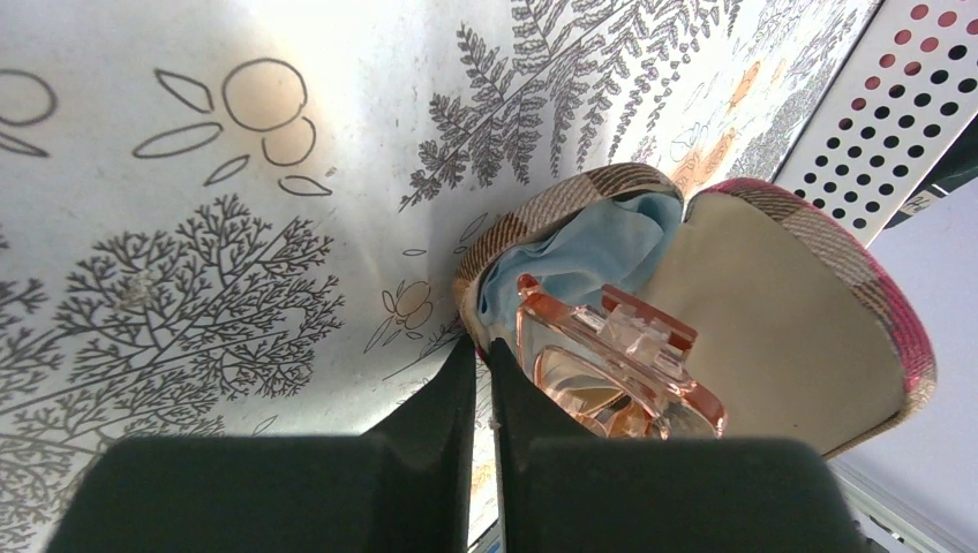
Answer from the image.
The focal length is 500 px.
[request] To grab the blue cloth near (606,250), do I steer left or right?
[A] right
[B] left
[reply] A
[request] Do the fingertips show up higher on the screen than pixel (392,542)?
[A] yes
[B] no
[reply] A
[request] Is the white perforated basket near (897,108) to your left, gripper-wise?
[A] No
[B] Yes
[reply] A
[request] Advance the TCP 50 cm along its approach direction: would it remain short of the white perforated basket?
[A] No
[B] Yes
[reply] A
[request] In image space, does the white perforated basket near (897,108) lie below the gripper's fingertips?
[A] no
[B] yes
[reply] A
